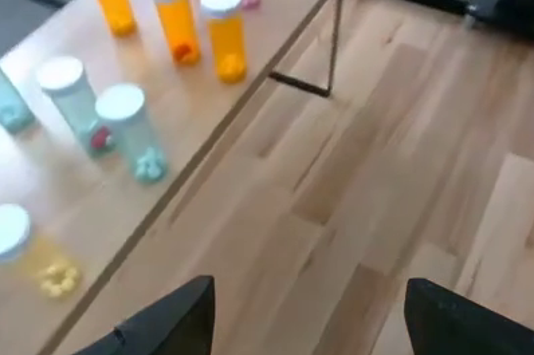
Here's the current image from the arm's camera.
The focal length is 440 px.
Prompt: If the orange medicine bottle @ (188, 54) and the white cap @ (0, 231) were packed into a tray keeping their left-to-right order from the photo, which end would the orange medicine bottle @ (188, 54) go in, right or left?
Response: Right.

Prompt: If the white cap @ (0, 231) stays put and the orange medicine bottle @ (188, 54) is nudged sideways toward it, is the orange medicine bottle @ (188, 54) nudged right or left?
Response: Left.

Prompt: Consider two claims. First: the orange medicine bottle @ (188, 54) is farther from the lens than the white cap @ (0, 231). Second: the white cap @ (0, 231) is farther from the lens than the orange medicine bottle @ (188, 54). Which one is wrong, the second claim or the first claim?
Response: The second claim.

